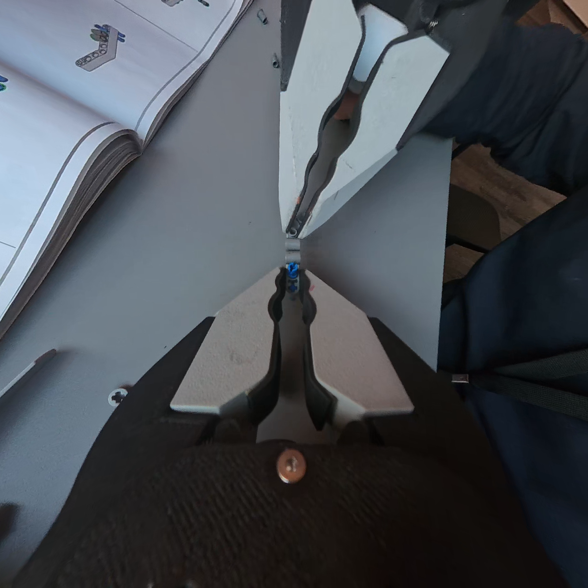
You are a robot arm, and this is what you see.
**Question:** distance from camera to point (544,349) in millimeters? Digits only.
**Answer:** 215

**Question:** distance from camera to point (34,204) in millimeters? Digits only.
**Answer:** 102

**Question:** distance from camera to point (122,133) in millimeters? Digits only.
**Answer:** 122

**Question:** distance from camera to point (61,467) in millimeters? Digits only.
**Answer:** 101

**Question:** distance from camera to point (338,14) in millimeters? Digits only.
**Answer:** 103

